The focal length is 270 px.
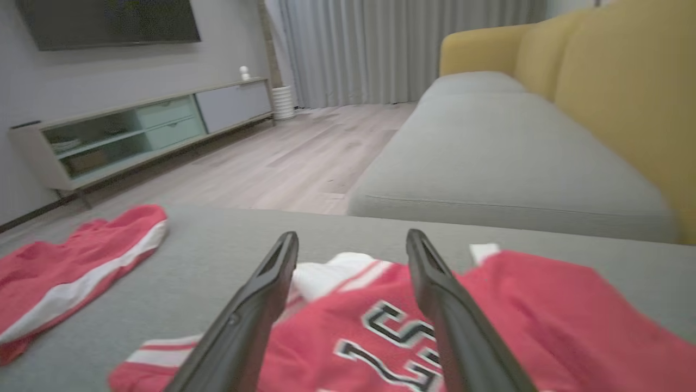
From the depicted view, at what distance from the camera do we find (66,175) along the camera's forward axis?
1381 mm

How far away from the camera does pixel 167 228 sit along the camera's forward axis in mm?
413

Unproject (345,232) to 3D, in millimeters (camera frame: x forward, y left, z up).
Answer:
(341, 4, -19)

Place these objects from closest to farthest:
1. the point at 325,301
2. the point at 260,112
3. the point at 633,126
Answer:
the point at 325,301, the point at 633,126, the point at 260,112

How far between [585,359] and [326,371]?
15.0 centimetres

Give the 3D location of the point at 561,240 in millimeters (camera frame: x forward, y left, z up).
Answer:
(296, -242, -26)

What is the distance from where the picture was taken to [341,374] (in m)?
0.148

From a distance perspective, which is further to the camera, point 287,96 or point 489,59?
point 287,96

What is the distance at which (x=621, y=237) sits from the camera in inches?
15.05

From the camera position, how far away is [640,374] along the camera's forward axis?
14.1cm

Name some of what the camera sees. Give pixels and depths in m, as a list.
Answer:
- jersey [516, 304]: 0.193 m
- low cabinet [135, 130]: 1.729 m

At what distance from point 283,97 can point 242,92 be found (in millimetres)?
686

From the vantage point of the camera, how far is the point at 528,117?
2.500 ft

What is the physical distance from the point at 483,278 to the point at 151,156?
2177mm

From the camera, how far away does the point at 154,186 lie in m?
1.728

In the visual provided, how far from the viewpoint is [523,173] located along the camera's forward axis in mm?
472

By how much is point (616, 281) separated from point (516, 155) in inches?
14.37

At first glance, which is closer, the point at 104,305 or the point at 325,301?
the point at 325,301
